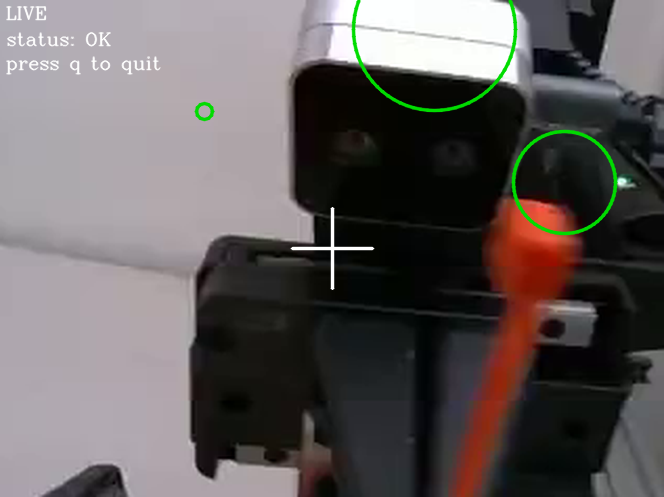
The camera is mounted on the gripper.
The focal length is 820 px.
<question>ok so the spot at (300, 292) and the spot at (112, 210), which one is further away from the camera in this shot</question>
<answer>spot at (112, 210)</answer>
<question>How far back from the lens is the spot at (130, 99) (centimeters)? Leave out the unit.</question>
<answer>90.0</answer>
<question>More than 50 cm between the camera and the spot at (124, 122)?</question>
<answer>Yes.</answer>
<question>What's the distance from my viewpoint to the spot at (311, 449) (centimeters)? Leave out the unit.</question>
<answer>18.7</answer>
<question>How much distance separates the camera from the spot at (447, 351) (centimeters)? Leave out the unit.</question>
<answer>16.7</answer>
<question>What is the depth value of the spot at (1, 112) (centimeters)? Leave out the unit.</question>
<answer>91.7</answer>
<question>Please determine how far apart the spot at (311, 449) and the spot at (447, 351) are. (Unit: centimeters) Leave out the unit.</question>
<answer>4.2</answer>
